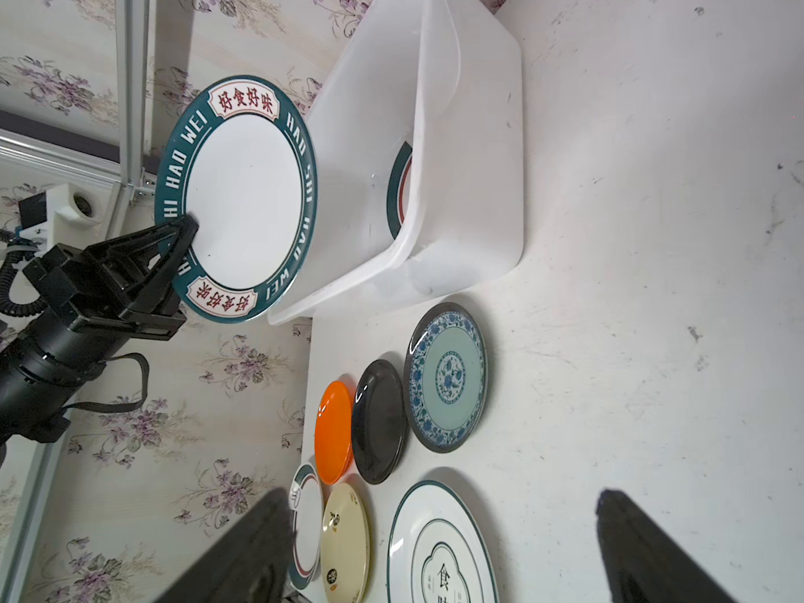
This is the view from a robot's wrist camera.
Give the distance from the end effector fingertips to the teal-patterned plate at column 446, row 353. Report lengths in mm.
From the end effector fingertips to the teal-patterned plate at column 446, row 353 it is 355 mm.
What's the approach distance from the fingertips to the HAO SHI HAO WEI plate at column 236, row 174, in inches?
The forward offset of the HAO SHI HAO WEI plate at column 236, row 174 from the gripper's fingertips along the gripper's axis is 10.8 in.
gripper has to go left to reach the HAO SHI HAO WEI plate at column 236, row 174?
yes
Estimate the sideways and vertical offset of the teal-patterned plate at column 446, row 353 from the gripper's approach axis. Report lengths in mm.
To center the teal-patterned plate at column 446, row 353 on the tool axis, the gripper moves 9 mm right and 174 mm down.
